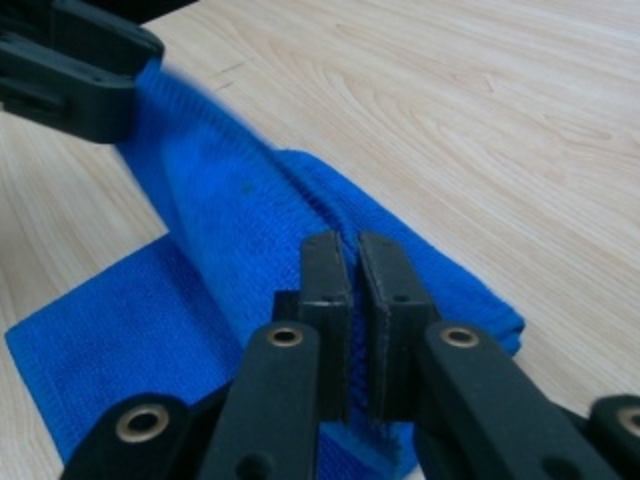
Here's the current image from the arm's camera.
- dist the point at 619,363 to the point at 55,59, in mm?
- 222 millimeters
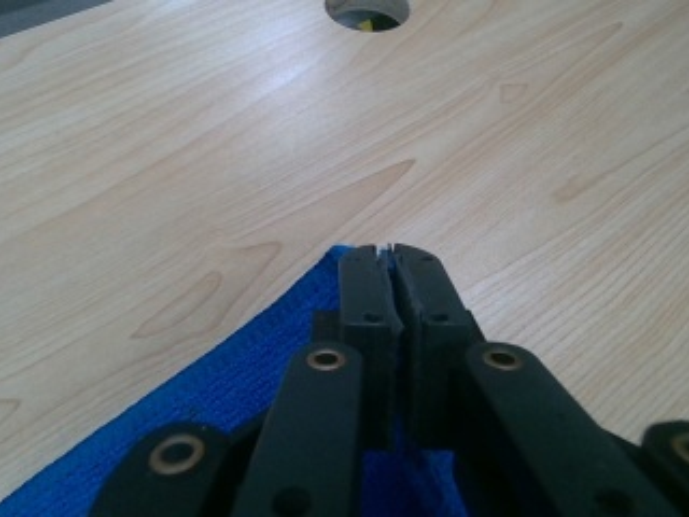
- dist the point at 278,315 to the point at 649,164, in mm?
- 184 millimeters
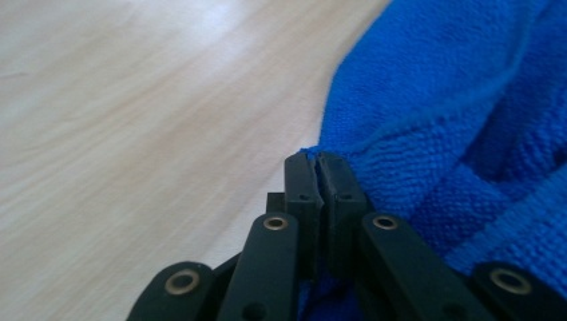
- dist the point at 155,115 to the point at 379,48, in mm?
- 113 millimeters
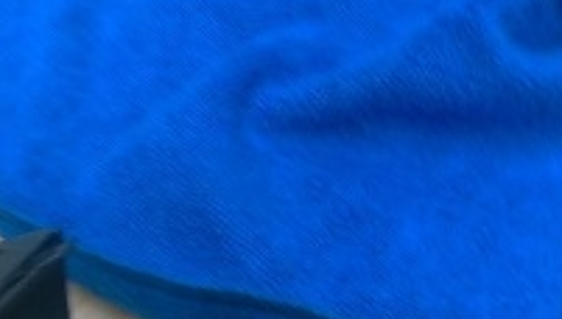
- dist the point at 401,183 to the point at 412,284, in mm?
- 32 millimeters
